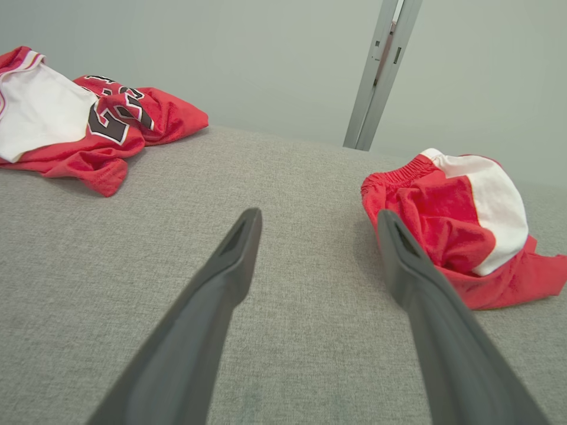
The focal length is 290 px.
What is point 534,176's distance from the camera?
2.517ft

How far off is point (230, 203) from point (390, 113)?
579mm

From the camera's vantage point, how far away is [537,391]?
0.18 m

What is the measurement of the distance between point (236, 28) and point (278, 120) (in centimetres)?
21.7

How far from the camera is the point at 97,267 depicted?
21.0 centimetres

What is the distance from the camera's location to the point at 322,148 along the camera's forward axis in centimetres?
42.7

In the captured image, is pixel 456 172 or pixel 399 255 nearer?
pixel 399 255

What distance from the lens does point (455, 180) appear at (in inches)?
8.12

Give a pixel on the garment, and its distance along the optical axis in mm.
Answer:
(452, 236), 182 mm

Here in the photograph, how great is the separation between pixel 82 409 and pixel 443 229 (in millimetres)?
228

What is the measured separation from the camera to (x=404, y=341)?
192 millimetres

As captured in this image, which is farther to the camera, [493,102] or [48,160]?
[493,102]

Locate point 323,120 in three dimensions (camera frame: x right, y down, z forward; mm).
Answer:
(104, -235, 717)

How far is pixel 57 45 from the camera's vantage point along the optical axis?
656 mm

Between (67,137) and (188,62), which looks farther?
(188,62)

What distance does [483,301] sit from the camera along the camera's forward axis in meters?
0.20

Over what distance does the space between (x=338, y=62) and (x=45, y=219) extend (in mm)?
614

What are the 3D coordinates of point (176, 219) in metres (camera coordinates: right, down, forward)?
(-0.089, 0.006, 0.252)
